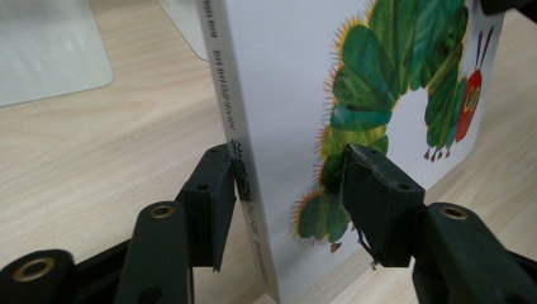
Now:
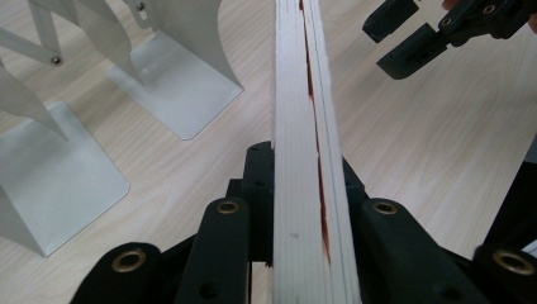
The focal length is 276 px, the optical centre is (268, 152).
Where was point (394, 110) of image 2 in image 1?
hidden
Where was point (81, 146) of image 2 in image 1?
[76, 21]
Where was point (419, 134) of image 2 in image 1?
[476, 153]
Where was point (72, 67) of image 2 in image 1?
out of view
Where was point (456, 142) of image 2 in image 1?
[518, 176]
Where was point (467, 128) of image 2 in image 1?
[533, 167]
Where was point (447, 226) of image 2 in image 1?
hidden
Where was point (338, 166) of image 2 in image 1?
moved
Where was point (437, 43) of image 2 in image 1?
moved
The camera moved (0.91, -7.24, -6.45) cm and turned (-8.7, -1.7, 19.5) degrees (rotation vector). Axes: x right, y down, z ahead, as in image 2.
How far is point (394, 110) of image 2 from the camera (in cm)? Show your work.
Match in image 1: hidden, so can't triangulate
Estimated depth ~ 28.9 cm
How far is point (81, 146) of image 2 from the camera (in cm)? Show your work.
Match in image 1: (76, 21)
Lens distortion: small
Without the rotation = (76, 21) rotated by (8.7, 1.7, -19.5) degrees = (34, 47)
Disparity in y = 47 - 146 = -99 px
Pixels from centre = 47 - 152 = -105 px
Depth = (focal length * move down - pixels from centre * move ahead) / disparity = (276 * (-7.24) - (-105) * (-6.45)) / (-99) = (-1998.24 - 677.25) / (-99) = -2675.49 / (-99) = 27.0 cm
